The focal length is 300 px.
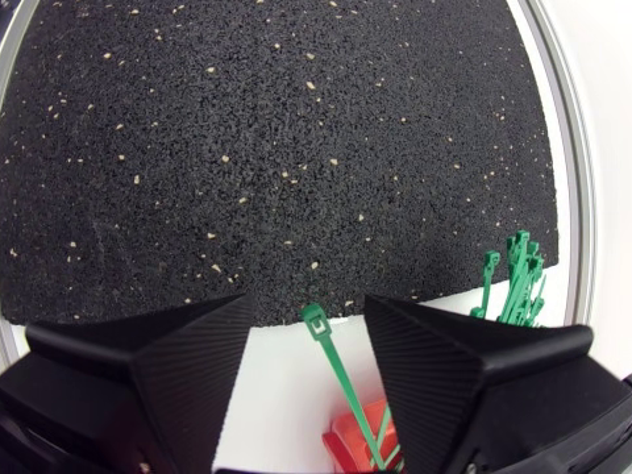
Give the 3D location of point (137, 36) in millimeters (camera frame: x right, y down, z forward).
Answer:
(-132, -146, 154)

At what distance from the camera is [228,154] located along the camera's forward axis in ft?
0.590

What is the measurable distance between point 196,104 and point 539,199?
36.0cm

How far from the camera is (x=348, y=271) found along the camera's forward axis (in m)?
0.206

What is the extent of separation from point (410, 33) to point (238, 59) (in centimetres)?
16.1

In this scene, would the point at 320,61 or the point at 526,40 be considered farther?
the point at 526,40

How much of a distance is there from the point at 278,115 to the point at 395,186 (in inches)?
3.92

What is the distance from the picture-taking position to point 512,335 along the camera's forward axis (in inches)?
2.08

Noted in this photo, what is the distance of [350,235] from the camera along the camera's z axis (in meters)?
0.206

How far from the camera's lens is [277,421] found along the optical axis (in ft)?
0.672

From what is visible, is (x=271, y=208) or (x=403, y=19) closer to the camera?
(x=271, y=208)

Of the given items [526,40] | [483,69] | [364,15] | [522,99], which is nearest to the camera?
[364,15]

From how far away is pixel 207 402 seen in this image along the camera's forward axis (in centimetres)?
7.8

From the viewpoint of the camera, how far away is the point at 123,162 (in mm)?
159

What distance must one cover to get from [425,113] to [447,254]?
4.71 inches

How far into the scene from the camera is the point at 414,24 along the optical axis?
8.74 inches

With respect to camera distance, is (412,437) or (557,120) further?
(557,120)

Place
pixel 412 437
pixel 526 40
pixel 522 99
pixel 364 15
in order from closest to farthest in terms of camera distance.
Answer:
pixel 412 437 < pixel 364 15 < pixel 522 99 < pixel 526 40

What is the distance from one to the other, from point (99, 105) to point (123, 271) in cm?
11.5

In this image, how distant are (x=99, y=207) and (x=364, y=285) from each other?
0.620ft

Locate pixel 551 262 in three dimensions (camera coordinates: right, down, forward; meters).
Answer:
(0.295, 0.036, 0.290)

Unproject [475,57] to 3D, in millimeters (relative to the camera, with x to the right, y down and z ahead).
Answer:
(175, -192, 247)

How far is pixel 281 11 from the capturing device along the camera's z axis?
0.607 feet
